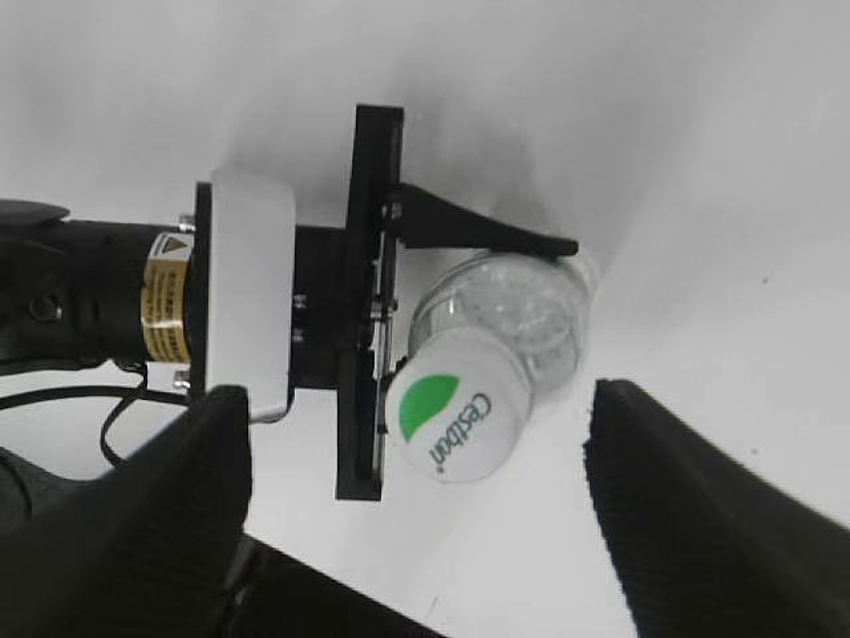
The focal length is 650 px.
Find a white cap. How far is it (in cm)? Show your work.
Position in the image: (458, 402)
Edges: (411, 462), (510, 351)
Apparent span = sqrt((510 - 411)**2 + (462 - 351)**2) = 149 px
Actual span ~ 3.5 cm
Distance = focal length * actual span / apparent span = 650 * 3.5 / 149 = 15.3 cm
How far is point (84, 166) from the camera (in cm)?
36.5
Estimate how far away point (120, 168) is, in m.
0.360
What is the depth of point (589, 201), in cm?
31.0
